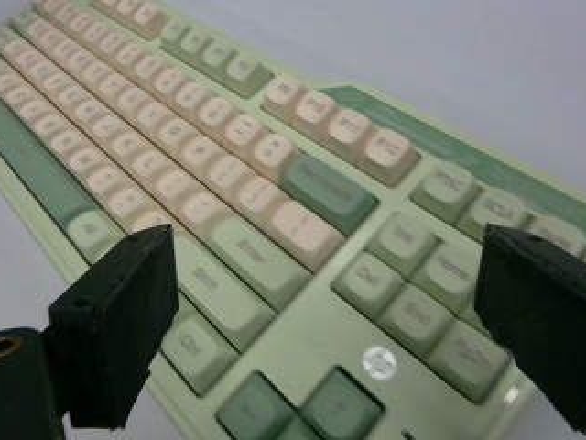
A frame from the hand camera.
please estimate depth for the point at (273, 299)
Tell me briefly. The point at (273, 299) is at a depth of 13.7 centimetres.
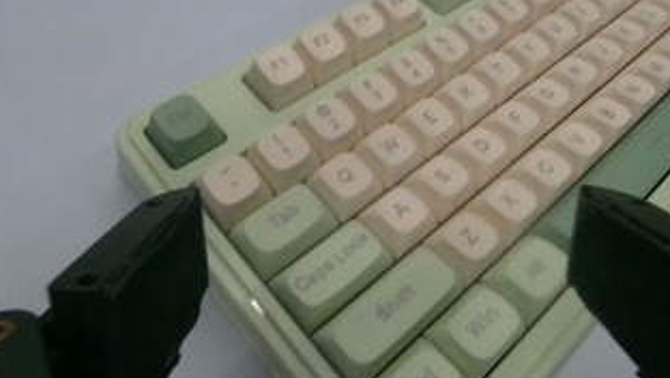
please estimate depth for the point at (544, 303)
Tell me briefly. The point at (544, 303) is at a depth of 12.4 centimetres.
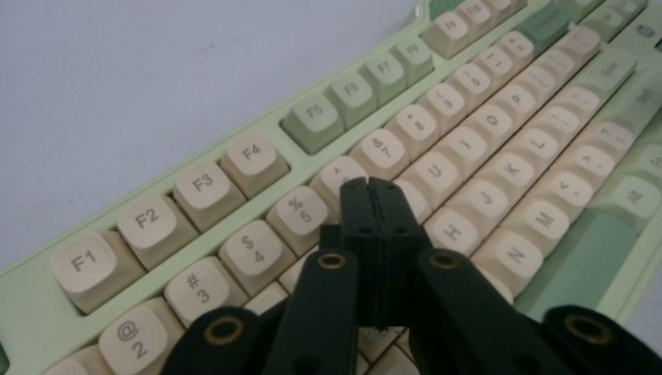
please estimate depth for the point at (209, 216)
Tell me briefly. The point at (209, 216) is at a depth of 10.7 centimetres.
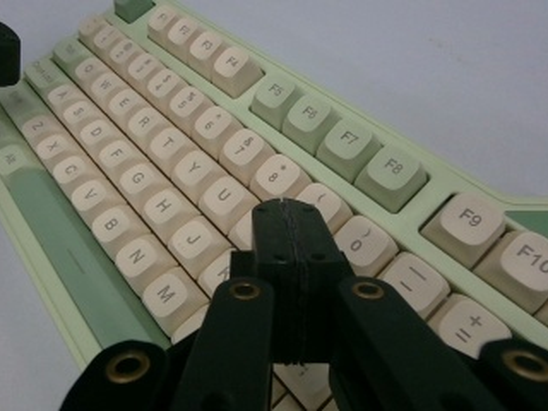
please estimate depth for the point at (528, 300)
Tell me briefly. The point at (528, 300) is at a depth of 10.6 centimetres.
